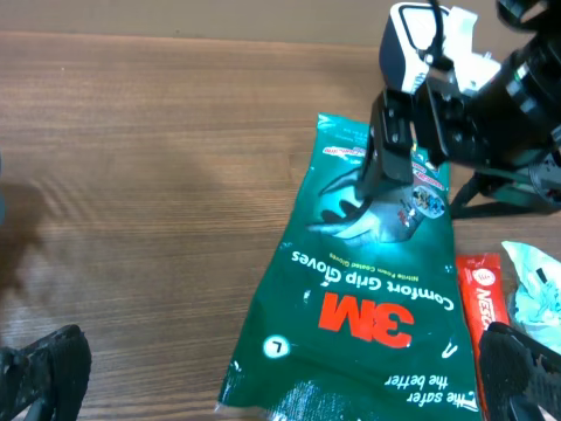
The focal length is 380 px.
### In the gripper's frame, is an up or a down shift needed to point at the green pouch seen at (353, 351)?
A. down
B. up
A

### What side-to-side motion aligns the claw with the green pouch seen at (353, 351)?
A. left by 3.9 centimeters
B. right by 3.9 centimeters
B

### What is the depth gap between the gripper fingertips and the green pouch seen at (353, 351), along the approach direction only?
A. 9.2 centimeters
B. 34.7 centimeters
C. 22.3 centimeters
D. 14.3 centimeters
A

